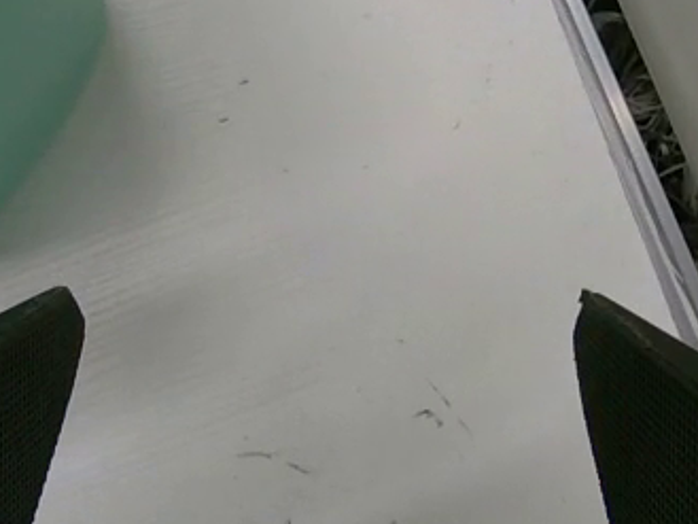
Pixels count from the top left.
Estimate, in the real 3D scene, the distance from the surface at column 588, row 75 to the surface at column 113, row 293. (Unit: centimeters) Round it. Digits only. 28
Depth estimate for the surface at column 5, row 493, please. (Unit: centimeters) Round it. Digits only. 12
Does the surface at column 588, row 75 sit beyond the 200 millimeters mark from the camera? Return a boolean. True
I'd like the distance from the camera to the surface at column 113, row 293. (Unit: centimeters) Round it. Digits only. 39
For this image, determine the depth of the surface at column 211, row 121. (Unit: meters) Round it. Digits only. 0.41
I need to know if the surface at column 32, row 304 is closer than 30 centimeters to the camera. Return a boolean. True
